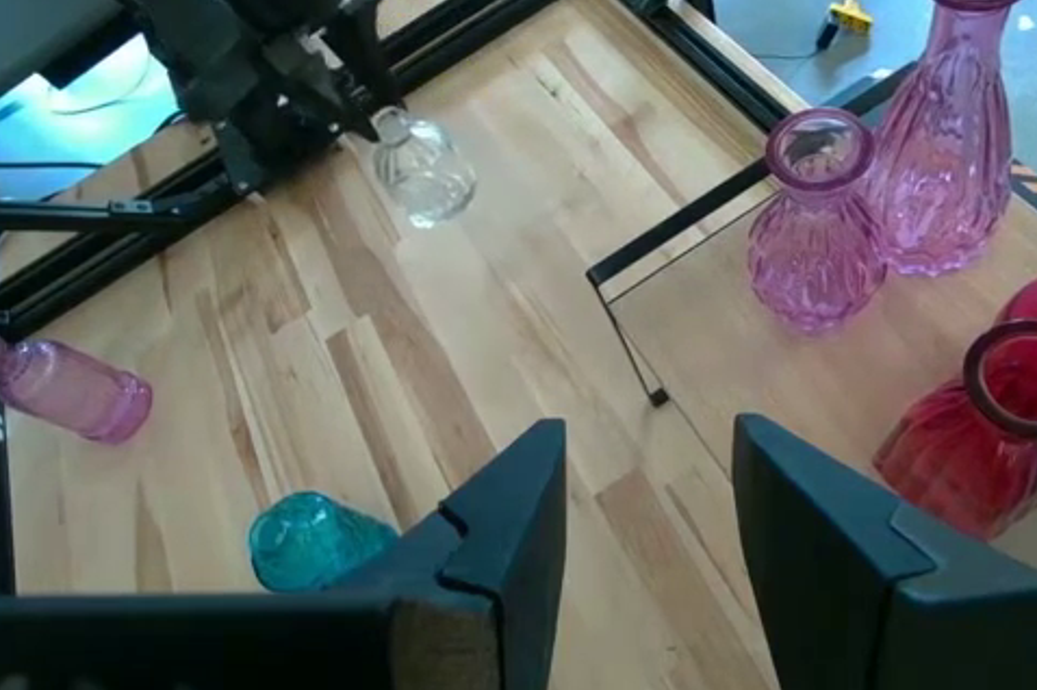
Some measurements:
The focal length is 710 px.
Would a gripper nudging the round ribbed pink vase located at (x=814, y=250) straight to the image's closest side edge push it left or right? right
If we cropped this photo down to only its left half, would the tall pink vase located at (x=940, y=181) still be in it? no
